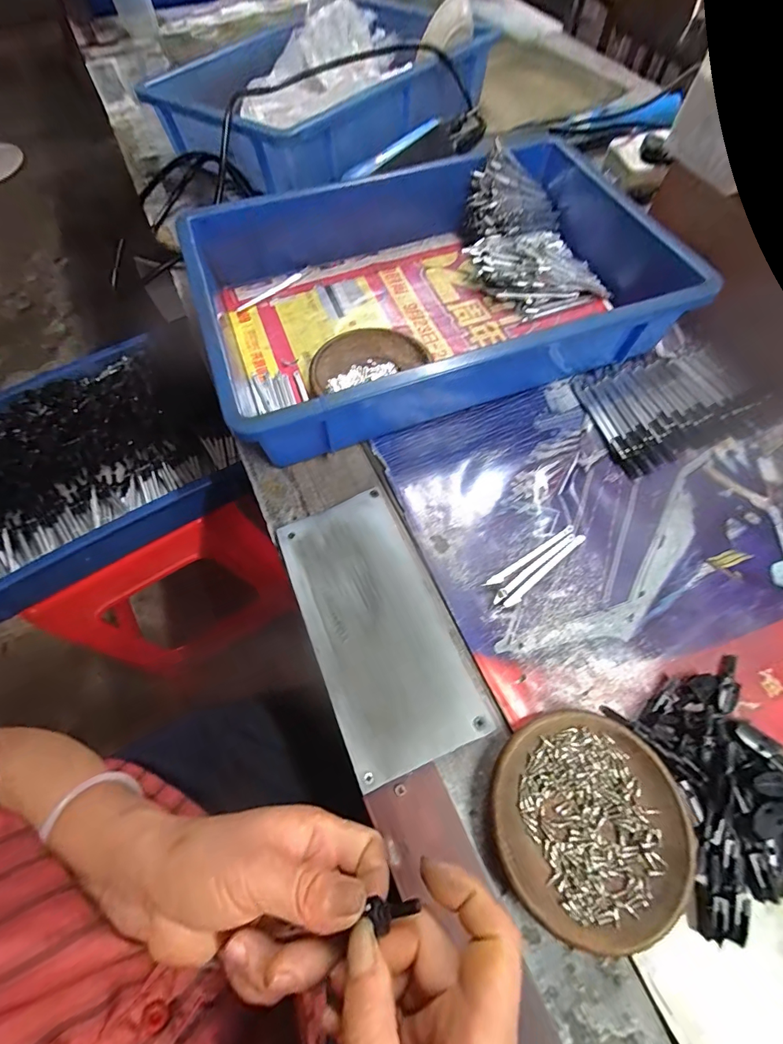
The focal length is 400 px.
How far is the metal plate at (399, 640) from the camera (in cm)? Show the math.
Edge pixels: (326, 510), (434, 762)
Real size ≈ 20.4 cm
Size in the image = √((434 − 326)² + (762 − 510)²) = 274 px
Distance from the camera = focal length × real size / size in the image = 400 × 20.4 / 274 = 29.8 cm
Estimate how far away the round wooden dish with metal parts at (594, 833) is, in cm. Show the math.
Edge pixels: (596, 712), (596, 956)
Real size ≈ 14.9 cm
Size in the image = 956 − 712 = 244 px
Distance from the camera = focal length × real size / size in the image = 400 × 14.9 / 244 = 24.4 cm
